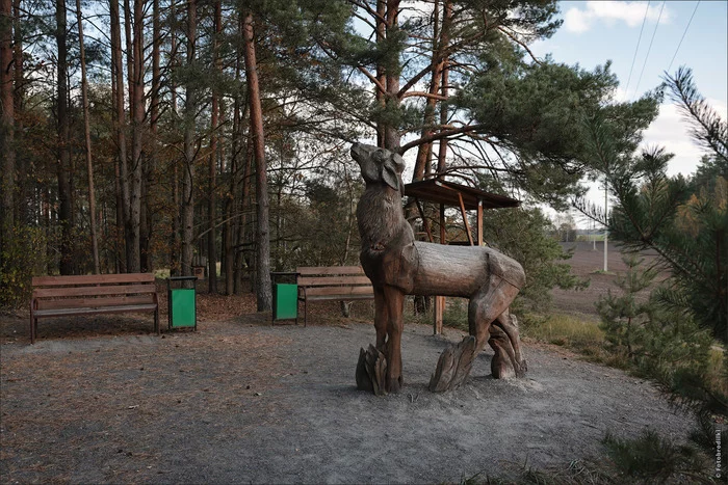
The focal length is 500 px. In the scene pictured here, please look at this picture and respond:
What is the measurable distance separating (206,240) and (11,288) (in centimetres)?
1422

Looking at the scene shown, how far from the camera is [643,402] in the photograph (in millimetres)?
5449

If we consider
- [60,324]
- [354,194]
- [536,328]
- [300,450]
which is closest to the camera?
[300,450]

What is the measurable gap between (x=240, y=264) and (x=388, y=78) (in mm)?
8055

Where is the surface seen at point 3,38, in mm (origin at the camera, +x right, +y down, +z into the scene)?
(-7126, -4031, 9789)

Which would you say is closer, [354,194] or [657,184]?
[657,184]

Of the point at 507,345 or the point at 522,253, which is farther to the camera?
the point at 522,253

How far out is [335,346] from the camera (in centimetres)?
779

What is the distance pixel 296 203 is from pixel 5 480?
12.2 m

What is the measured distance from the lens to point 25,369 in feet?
20.1

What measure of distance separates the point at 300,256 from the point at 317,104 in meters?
4.23

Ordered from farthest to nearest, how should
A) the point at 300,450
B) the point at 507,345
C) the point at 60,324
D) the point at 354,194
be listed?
the point at 354,194 → the point at 60,324 → the point at 507,345 → the point at 300,450

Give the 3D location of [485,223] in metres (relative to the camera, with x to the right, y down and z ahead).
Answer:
(2.81, -0.43, 11.48)

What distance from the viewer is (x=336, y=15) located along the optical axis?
366 inches

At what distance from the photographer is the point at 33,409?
4672 mm

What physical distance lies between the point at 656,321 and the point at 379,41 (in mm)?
6987

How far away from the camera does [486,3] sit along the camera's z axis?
912 centimetres

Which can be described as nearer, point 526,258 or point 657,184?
point 657,184

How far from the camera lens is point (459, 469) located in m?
3.45

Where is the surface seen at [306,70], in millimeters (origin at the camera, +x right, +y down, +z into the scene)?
(-1253, -3749, 10750)

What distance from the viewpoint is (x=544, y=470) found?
348 centimetres

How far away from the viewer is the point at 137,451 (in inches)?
146

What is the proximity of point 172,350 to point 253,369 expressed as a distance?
68.4 inches
